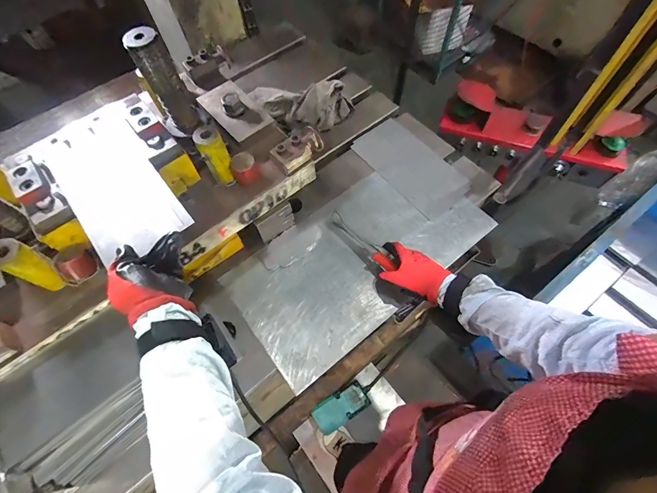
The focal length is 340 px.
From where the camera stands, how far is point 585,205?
1358mm

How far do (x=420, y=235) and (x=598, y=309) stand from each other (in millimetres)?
1116

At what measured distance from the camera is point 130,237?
1.490ft

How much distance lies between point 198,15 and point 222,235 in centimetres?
66.2

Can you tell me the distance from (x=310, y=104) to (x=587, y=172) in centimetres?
97.4

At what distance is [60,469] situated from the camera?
465 millimetres

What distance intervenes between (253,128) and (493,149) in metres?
0.902

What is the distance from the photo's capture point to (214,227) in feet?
1.856

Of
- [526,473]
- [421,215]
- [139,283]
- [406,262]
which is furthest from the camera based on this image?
[421,215]

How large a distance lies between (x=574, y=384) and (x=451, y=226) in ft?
1.523

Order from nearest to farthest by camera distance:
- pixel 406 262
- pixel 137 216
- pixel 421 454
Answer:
pixel 421 454
pixel 137 216
pixel 406 262

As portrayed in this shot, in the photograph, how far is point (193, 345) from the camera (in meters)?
0.345

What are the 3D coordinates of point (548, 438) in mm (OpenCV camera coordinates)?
(143, 124, 217)

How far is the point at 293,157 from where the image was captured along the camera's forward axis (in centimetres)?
56.3

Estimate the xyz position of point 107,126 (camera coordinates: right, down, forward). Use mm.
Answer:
(-350, -190, 540)

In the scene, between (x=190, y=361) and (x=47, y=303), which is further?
(x=47, y=303)

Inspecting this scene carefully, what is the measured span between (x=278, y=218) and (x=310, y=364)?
0.266 meters

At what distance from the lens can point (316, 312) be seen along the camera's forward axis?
24.15 inches

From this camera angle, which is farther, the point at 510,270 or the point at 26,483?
the point at 510,270

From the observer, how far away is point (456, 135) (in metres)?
1.169

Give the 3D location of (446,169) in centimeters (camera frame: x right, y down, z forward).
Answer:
(26.1, -17.1, 74.3)

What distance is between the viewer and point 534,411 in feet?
0.790

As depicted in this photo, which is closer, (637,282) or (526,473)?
(526,473)
